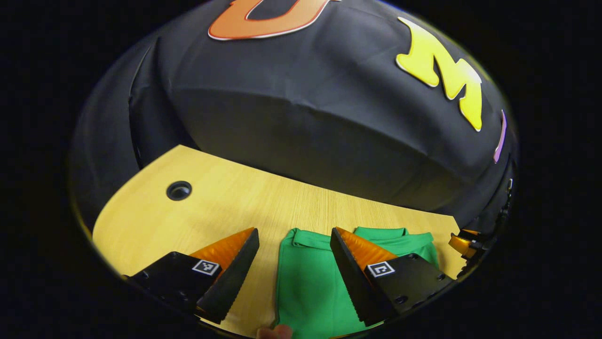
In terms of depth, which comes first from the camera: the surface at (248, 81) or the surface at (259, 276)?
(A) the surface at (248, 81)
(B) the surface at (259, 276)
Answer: (B)
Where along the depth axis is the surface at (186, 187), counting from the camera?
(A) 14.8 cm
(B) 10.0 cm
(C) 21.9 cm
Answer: (C)
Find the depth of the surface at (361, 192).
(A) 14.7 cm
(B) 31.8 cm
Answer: (B)
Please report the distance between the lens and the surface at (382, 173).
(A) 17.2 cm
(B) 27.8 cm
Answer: (B)
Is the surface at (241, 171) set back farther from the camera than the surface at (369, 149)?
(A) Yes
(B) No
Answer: (A)
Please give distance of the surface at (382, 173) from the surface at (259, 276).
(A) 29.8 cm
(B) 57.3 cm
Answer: (A)
